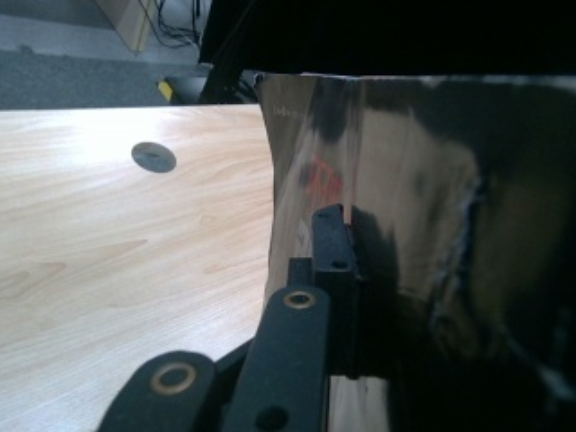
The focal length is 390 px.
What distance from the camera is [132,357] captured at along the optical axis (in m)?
0.312

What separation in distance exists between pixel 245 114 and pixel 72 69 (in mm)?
1134

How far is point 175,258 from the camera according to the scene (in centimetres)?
38.6

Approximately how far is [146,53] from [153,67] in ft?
0.316

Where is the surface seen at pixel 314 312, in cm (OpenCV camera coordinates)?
(0.5, 1.7, 6.9)

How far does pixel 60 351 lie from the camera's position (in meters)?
0.292

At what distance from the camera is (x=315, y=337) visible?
63 mm

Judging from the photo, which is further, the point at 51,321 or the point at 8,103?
the point at 8,103

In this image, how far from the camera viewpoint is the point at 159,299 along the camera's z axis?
35.1cm

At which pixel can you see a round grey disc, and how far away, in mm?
(153,155), 461 mm

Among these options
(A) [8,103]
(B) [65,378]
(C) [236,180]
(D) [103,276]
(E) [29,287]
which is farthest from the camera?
(A) [8,103]

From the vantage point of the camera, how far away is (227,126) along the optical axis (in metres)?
0.564

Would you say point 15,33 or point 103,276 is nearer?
point 103,276

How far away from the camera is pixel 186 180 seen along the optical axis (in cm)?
45.8

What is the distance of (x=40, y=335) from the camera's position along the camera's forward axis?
293 millimetres

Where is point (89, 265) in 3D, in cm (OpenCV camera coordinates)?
(-16.8, 4.2, 34.3)

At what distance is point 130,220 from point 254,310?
0.491ft

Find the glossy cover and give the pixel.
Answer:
[380,179]

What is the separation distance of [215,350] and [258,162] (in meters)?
0.276
